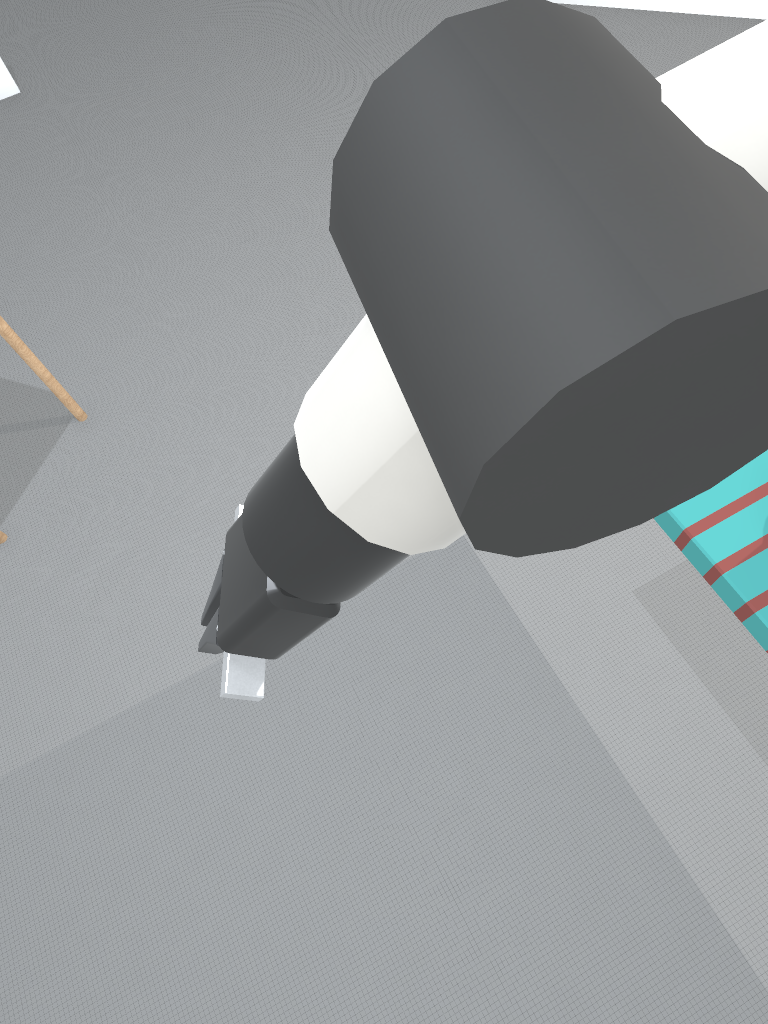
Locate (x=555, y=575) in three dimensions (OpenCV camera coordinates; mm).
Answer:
(379, 140, 1407)

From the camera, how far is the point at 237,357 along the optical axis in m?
1.781

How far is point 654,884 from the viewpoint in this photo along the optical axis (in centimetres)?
113.3

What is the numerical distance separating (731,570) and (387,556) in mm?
435

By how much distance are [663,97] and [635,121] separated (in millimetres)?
19

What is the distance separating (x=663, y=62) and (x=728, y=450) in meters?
2.716

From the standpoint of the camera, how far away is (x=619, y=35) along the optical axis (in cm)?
229.2

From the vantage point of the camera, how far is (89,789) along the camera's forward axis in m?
1.299

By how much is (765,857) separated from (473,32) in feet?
4.591

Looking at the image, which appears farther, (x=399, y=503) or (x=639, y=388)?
(x=399, y=503)

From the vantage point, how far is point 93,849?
1247 millimetres

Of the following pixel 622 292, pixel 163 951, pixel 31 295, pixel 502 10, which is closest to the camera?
pixel 622 292

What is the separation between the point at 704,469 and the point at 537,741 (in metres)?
1.227

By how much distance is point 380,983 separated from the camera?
1107 millimetres

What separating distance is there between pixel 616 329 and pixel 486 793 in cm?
127.6

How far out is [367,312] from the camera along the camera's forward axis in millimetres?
149

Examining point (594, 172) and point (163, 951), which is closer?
point (594, 172)

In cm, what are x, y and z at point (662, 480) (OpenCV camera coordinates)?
(6.2, -0.7, 14.1)

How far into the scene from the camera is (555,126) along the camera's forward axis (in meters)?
0.112

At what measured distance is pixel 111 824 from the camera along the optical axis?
1.265 meters

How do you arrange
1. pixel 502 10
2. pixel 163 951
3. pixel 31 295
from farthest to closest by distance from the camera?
pixel 31 295, pixel 163 951, pixel 502 10

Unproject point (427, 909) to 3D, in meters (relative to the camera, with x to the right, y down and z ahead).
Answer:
(0.078, 0.716, 1.149)
